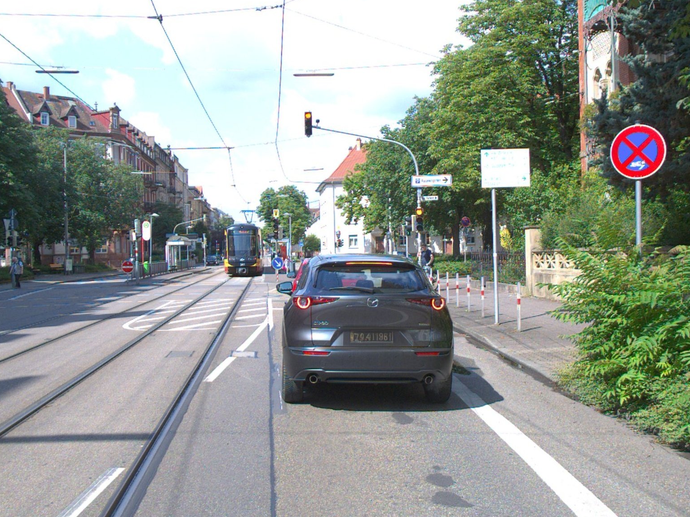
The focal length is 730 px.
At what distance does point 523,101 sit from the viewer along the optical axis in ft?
112

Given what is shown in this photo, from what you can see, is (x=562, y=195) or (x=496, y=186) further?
(x=562, y=195)

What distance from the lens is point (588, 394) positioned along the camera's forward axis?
8.07 meters

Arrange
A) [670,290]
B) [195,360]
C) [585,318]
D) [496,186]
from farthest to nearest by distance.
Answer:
[496,186] > [195,360] > [585,318] > [670,290]

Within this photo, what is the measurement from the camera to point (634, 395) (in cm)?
701

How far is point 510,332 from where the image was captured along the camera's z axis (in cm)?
1371

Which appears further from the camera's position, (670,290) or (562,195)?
(562,195)

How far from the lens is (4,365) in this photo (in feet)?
34.3

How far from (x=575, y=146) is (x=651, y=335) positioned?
1242 inches

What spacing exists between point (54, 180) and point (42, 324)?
39.3 metres

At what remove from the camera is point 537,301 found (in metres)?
20.2

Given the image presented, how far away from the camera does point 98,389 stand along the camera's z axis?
8305mm

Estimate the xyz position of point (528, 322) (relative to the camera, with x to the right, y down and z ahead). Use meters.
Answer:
(3.81, 1.26, 15.20)

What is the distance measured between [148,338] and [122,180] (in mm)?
58344

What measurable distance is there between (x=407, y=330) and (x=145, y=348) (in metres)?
6.20

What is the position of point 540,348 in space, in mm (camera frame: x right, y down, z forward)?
(3286, 1432, 12247)

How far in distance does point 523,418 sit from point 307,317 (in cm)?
230

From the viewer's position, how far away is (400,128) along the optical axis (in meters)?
44.7

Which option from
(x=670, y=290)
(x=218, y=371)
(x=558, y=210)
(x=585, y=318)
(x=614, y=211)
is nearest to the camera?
(x=670, y=290)

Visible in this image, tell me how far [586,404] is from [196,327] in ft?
30.5

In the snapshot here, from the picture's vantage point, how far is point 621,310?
7.51m

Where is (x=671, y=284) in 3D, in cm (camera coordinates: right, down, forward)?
(302, 23, 676)

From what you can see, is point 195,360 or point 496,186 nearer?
point 195,360
